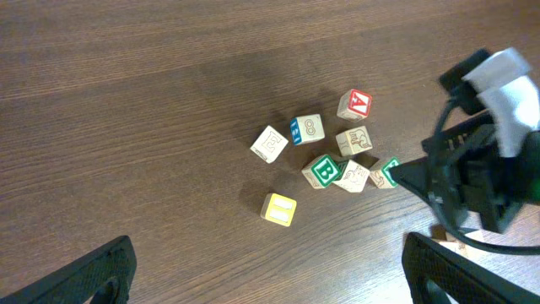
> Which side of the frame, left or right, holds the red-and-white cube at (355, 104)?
right
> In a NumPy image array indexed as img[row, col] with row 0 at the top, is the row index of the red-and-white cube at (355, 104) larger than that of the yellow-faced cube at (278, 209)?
no
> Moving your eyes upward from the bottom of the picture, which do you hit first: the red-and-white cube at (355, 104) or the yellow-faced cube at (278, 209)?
the yellow-faced cube
